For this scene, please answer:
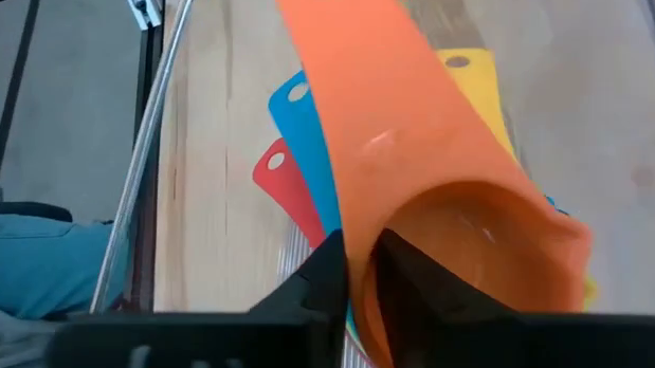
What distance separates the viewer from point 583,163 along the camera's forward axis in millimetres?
177

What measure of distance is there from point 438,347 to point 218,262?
17.4 cm

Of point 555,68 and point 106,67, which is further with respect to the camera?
point 106,67

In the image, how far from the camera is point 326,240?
95 millimetres

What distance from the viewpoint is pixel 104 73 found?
1309 mm

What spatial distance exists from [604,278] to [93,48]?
1727 millimetres

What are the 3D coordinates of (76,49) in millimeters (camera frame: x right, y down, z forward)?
(-1027, -552, 1408)

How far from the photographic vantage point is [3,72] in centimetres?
148.4

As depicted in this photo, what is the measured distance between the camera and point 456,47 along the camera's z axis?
0.219 m

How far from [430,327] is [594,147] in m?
0.175

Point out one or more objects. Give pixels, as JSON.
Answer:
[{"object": "orange cup", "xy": [432, 195]}]

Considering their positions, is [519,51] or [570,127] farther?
[519,51]

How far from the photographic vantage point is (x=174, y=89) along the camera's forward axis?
0.879 ft

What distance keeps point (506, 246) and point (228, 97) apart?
0.686 feet

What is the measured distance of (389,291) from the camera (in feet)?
0.281

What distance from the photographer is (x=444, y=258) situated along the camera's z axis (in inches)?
4.34

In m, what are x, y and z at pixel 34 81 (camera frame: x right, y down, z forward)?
(-1.201, -0.418, 1.409)

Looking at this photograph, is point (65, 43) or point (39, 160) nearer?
point (39, 160)
